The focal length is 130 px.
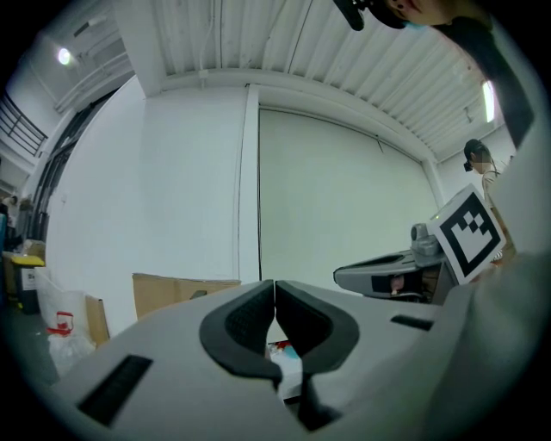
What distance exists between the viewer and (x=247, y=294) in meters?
0.081

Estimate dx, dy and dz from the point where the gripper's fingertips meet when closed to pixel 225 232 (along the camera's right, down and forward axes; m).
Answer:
(-0.263, 0.023, 0.538)

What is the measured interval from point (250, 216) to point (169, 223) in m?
0.461

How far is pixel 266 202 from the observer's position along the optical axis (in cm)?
95.7

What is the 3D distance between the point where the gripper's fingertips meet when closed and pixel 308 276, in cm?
86.8

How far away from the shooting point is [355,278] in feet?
0.433

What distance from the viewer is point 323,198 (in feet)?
3.500

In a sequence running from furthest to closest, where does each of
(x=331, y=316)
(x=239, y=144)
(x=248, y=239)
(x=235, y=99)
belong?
(x=235, y=99)
(x=239, y=144)
(x=248, y=239)
(x=331, y=316)

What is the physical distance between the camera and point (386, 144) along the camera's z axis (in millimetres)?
1650

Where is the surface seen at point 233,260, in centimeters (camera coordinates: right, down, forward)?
(-20.7, 21.1, 61.6)

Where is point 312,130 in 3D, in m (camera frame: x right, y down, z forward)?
(0.435, -1.012, 1.298)

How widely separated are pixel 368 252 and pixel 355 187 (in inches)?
25.84

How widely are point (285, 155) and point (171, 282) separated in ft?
4.069

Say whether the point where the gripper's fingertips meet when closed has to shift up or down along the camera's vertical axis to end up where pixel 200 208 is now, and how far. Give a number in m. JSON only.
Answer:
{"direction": "up", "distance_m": 0.105}

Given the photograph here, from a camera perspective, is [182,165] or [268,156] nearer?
[182,165]

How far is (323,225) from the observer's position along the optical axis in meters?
0.999

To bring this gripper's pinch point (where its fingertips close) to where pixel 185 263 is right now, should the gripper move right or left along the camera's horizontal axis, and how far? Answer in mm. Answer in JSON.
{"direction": "left", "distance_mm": 463}

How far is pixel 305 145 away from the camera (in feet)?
3.934

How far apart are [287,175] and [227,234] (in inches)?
27.81

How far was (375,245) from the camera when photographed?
1.060 metres

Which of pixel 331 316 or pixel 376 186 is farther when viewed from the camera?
pixel 376 186

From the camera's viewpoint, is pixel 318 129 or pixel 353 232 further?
pixel 318 129

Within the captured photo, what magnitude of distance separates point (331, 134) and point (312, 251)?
1.385m

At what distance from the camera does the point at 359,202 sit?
3.758 feet

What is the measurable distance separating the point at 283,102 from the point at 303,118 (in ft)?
1.005

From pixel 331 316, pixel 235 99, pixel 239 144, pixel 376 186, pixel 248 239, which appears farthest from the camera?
pixel 376 186

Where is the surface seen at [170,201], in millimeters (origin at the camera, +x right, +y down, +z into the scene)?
(-598, -94, 627)
